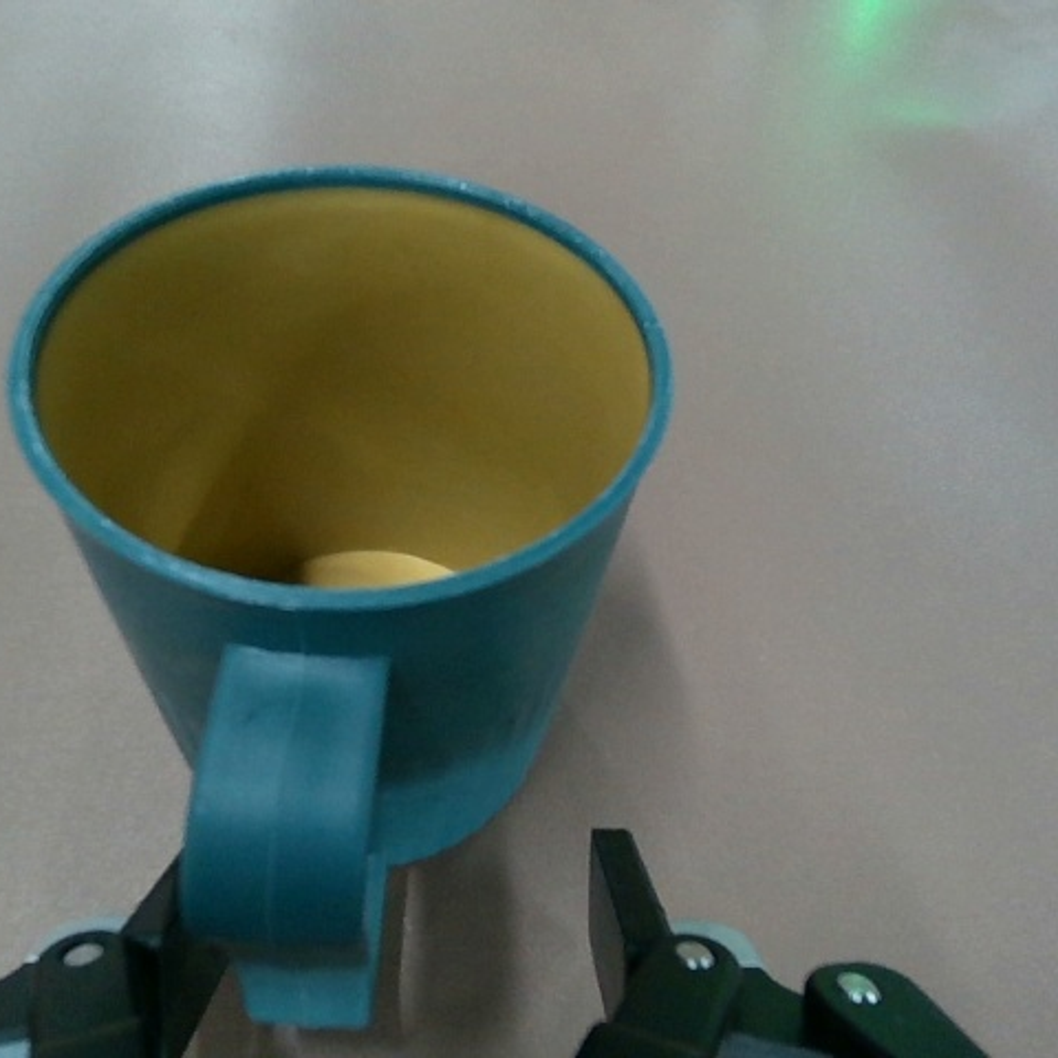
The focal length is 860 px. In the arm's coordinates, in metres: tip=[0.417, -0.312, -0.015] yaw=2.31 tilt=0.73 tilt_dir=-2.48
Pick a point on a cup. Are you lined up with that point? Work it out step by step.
Cup: pixel (342, 508)
Where the gripper would land if lowered straight down: (416, 861)
Offset right in the image: about -0.018 m
Offset up in the image: about 0.068 m
Image right, in the arm's axes = (cos(yaw), sin(yaw)) = (cos(2.31), sin(2.31)) = (-0.674, 0.739)
Image up, in the arm's axes = (-sin(yaw), cos(yaw)) = (-0.739, -0.674)
Move = offset right * image right + offset up * image up = -0.018 * (-0.674, 0.739) + 0.068 * (-0.739, -0.674) = (-0.038, -0.059) m
Target = tip + move = (0.417, -0.312) + (-0.038, -0.059) = (0.379, -0.371) m
Length of the move = sqrt((-0.038)^2 + (-0.059)^2) = 0.070 m
Lined up (within 0.02 m)? 0.070 >= 0.02, so no
